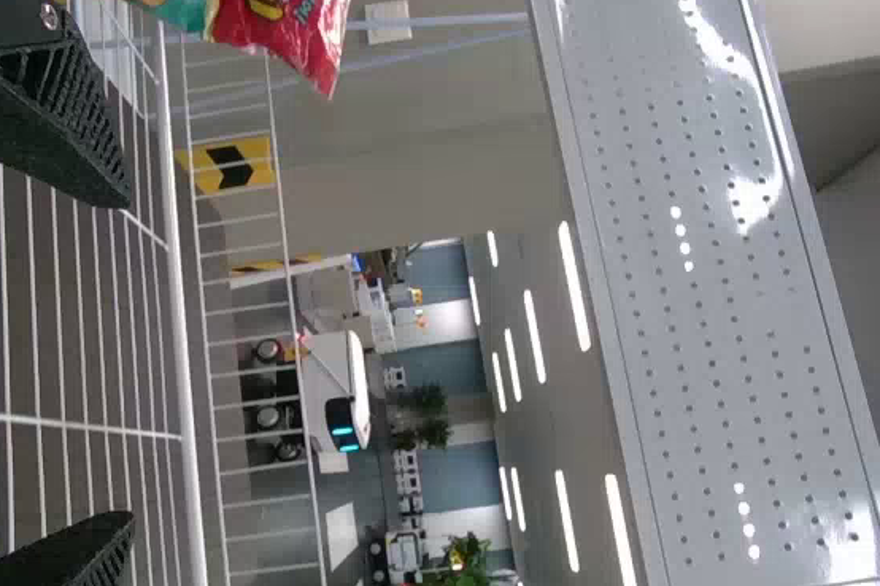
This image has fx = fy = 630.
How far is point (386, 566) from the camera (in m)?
8.807
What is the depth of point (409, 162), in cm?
176.2
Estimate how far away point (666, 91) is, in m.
0.531
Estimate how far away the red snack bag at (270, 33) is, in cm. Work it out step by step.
Actual size ≈ 11.1 cm
Opposite edges: (208, 29), (342, 38)
Size in pixels = sqrt((342 - 208)^2 + (38 - 29)^2) = 134 px
Distance = focal length * actual size / size in pixels = 630 * 11.1 / 134 = 52.2 cm
